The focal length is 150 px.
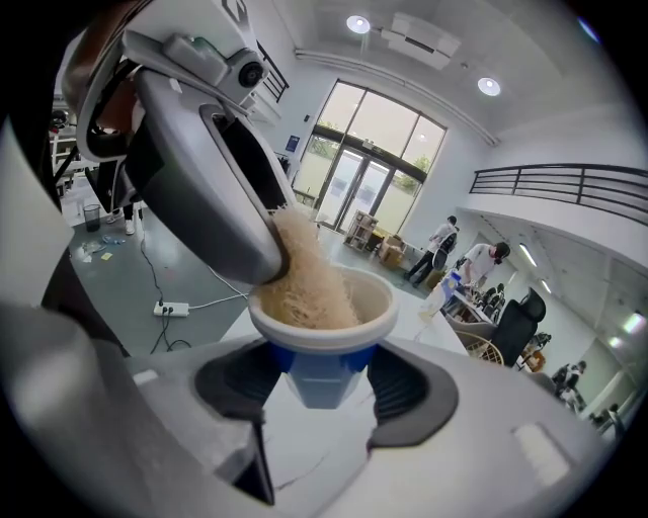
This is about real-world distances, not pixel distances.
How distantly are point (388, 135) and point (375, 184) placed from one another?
139.1 cm

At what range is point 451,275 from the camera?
0.451m

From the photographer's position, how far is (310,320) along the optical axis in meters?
0.063

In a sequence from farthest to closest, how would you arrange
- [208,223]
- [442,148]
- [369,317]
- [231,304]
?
[442,148], [231,304], [369,317], [208,223]

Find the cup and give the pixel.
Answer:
(322, 327)

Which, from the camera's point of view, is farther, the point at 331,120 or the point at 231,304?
the point at 331,120

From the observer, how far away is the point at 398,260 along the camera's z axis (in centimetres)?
348.3

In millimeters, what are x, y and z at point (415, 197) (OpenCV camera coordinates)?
(2408, -1622, 3590)

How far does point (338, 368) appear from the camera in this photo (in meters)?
0.058

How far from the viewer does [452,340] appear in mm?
455

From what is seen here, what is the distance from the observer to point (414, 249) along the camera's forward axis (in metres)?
3.632

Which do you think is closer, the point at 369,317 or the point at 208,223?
the point at 208,223

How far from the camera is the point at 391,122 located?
9.634 feet

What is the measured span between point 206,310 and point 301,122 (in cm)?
440.2

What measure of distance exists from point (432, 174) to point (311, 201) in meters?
3.257

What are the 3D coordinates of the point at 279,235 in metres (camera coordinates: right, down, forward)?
(-0.019, -0.010, 0.063)

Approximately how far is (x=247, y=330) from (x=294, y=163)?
3.845 m

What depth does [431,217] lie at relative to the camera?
3417mm
